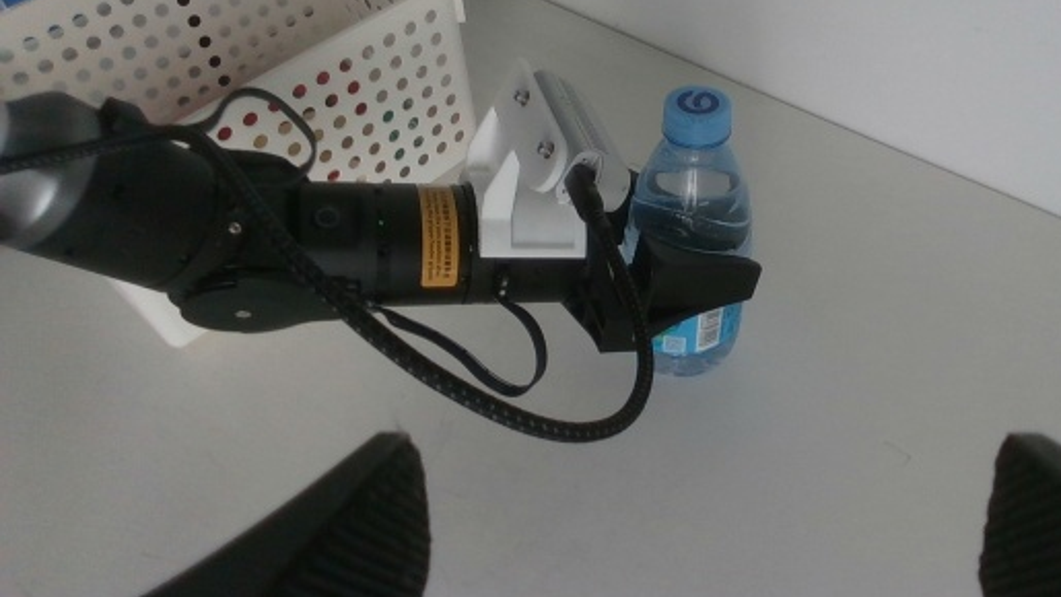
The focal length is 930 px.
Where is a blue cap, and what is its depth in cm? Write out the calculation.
Location: (697, 106)
Opposite edges: (664, 117), (730, 117)
Size in pixels = 730 - 664 = 66 px
Physical size: about 3.1 cm
Distance from the camera = focal length * physical size / size in pixels = 930 * 3.1 / 66 = 43.7 cm
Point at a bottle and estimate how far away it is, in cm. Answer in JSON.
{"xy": [689, 198], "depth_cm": 45.5}
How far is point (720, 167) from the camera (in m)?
0.455
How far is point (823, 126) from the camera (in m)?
0.680
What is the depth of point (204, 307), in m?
0.371
